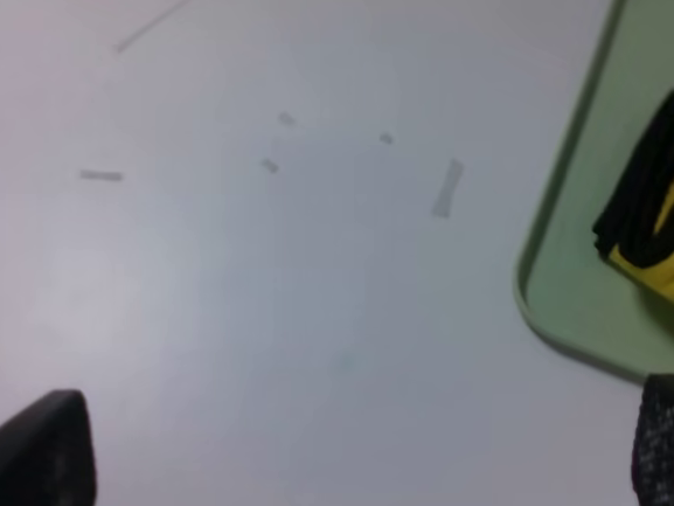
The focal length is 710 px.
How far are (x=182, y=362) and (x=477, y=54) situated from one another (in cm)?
26.0

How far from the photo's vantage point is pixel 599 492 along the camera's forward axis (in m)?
0.338

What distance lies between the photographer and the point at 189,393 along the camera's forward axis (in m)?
0.365

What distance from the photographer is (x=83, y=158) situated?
42.9cm

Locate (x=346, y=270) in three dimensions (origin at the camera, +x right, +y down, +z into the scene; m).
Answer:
(0.005, 0.010, 0.391)

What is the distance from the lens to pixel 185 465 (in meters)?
0.350

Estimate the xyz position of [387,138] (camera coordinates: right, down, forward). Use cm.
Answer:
(3.0, -6.9, 42.6)

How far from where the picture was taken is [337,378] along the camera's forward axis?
0.366 metres

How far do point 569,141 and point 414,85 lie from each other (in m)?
0.099

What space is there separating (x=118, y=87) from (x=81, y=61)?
0.034 meters

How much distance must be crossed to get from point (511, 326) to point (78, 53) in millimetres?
320

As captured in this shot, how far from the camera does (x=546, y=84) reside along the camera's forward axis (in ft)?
1.437

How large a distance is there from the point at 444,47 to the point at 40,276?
0.913 feet

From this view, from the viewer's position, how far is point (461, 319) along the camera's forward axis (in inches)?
14.85

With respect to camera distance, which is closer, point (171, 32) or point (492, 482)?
point (492, 482)

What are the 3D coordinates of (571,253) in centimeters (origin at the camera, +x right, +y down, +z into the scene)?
(12.9, 0.0, 39.0)

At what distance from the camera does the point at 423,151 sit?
1.384 ft

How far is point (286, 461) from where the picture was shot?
1.146 feet

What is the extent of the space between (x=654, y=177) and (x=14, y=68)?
0.393 metres
